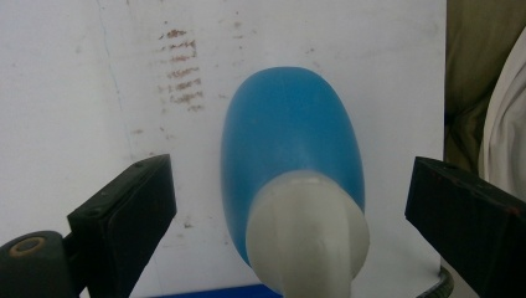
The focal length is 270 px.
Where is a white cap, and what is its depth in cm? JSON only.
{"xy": [308, 231], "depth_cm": 6.2}
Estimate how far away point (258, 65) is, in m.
0.241
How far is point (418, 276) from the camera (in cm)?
28.6
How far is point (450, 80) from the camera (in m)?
0.365
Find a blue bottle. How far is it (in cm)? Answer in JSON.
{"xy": [293, 175], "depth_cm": 7.4}
